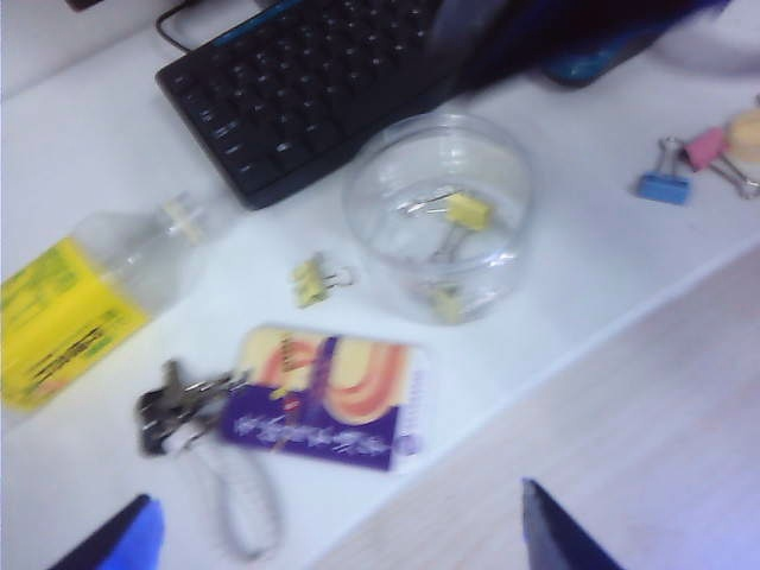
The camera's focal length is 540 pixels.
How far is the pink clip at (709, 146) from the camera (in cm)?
33.9
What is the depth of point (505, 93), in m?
0.378
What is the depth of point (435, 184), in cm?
35.3
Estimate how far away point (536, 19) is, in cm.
17.5
